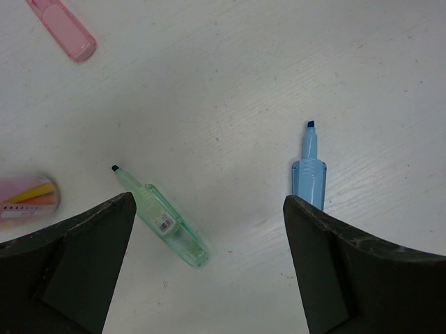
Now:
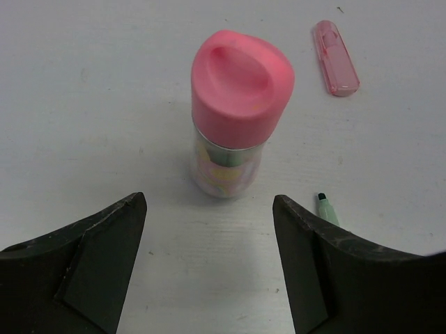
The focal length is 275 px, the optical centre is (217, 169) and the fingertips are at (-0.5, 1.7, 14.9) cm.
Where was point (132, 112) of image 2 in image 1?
out of view
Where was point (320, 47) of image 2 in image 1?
[38, 15]
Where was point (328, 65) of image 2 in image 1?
[54, 35]
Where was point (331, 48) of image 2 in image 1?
[46, 11]
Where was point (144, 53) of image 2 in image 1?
out of view
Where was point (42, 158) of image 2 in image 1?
out of view
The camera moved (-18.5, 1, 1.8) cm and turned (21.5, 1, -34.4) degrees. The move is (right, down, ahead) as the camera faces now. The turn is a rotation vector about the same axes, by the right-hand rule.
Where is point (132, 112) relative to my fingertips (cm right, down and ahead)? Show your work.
Same point in image 1: out of view, so can't triangulate
Depth ≈ 23.7 cm
Right of the camera = (x - centre x) * depth / focal length = (132 - 217) * 23.7 / 275 = -7.3 cm
Down from the camera = (y - centre y) * depth / focal length = (112 - 169) * 23.7 / 275 = -4.9 cm
From the fingertips = (right, down, depth) - fingertips = (-7.3, -4.9, 23.7) - (-0.5, 1.7, 14.9) = (-6.8, -6.6, 8.8) cm
Between the fingers? no
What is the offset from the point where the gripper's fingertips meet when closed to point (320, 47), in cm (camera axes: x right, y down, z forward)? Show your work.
Same point in image 1: (38, 15)
Lens distortion: small
With the camera's turn undone = (38, 15) rotated by (-21.5, -1, 34.4) degrees = (135, 66)
Shift in x = 135 - 320 = -185 px
Pixels from centre = 135 - 217 = -82 px
Depth = (focal length * move right - pixels from centre * move ahead) / shift = (275 * (-18.5) - (-82) * 1.8) / (-185) = (-5087.5 - (-147.6)) / (-185) = -4939.9 / (-185) = 26.7 cm
Right of the camera ≈ 10.2 cm
Down from the camera ≈ -12.0 cm
From the fingertips = (right, down, depth) - fingertips = (10.2, -12.0, 26.7) - (-0.5, 1.7, 14.9) = (10.7, -13.7, 11.8) cm
Between the fingers? no
